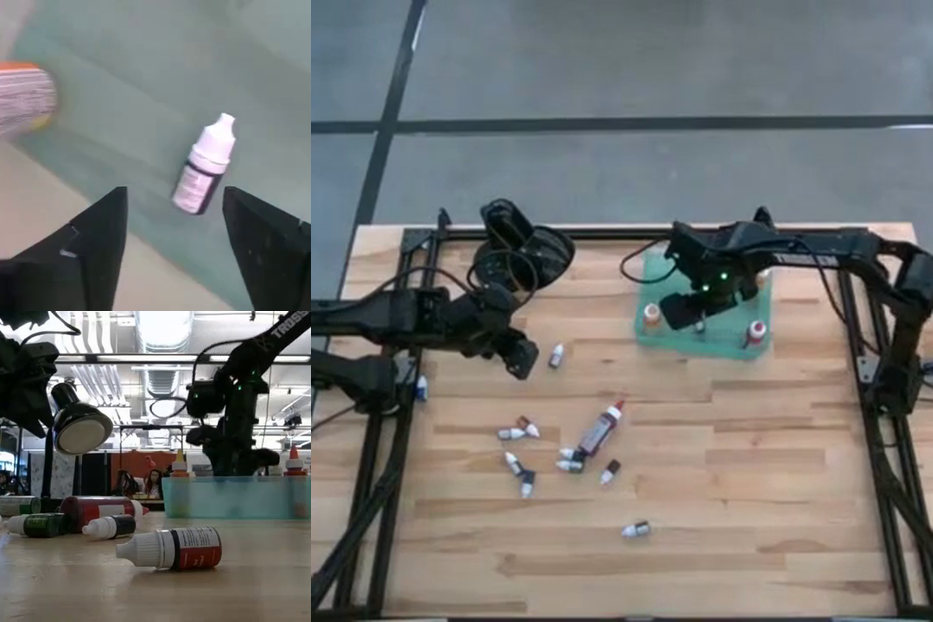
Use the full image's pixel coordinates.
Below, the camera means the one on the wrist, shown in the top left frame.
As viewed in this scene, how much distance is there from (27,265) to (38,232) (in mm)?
160

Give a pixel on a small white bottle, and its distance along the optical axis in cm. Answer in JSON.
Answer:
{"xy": [201, 167], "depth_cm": 12.9}

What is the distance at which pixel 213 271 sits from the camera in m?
0.167

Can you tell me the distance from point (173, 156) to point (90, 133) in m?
0.047

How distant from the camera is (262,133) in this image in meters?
0.138

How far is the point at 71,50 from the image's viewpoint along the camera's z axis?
5.59 inches

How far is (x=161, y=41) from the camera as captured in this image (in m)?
0.133

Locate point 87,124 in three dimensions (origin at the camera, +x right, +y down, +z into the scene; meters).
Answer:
(-0.037, -0.017, 0.153)

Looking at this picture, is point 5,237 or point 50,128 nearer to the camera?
point 50,128

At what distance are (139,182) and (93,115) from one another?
0.146 feet

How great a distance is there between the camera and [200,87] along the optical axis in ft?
0.447

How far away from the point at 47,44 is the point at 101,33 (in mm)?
30

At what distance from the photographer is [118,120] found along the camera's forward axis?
149 mm

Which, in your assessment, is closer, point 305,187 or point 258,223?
point 258,223

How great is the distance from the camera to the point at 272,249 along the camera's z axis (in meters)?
0.076

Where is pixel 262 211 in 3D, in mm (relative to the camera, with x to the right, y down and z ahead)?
(32, 17, 85)

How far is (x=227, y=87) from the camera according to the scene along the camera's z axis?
5.28 inches

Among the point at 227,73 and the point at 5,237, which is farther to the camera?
the point at 5,237
